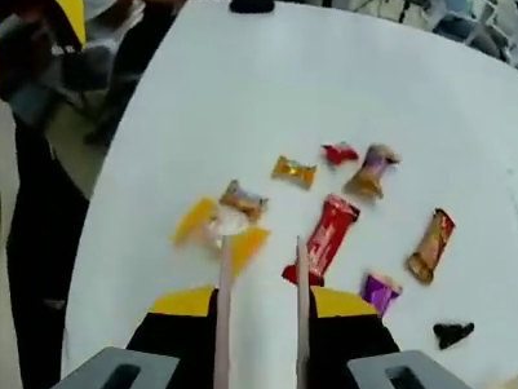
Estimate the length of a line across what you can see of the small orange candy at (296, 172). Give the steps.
Real span: about 4.3 cm
Edge pixels: (275, 165), (314, 179)
Apparent span = sqrt((314 - 275)^2 + (179 - 165)^2) = 41 px
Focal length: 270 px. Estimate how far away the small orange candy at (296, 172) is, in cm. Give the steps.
Distance from the camera = focal length * real span / apparent span = 270 * 4.3 / 41 = 28.3 cm
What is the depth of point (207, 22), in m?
0.49
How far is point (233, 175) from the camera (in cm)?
28.0
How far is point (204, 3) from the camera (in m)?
0.56
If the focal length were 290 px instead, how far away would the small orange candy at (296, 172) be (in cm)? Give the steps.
Distance from the camera = focal length * real span / apparent span = 290 * 4.3 / 41 = 30.4 cm
